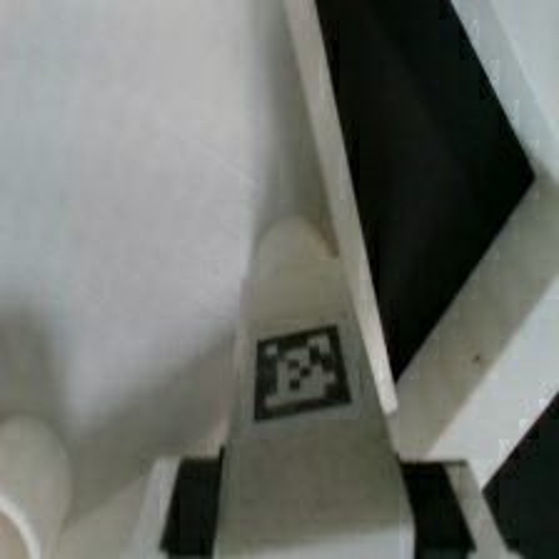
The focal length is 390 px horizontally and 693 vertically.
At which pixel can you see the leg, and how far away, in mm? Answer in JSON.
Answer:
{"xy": [305, 350], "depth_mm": 88}

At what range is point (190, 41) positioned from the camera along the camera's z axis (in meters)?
0.129

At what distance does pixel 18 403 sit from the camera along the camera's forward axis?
133 mm

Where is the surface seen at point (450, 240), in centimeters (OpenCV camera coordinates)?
(6.1, -0.7, 14.6)

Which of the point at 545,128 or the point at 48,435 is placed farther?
the point at 48,435

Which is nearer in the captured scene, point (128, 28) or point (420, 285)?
point (128, 28)

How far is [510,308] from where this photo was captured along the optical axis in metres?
0.129

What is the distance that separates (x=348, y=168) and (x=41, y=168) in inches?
3.87

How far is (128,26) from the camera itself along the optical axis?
128mm

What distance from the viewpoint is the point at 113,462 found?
139 mm

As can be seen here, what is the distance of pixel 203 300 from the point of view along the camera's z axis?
0.423 feet

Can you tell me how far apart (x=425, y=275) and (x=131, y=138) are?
110mm

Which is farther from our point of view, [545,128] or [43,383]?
[43,383]

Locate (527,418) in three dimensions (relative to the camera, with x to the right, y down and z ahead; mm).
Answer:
(80, 26, 130)

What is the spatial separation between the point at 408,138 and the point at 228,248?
0.066 meters

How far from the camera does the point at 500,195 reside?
14.2 cm

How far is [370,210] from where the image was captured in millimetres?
143
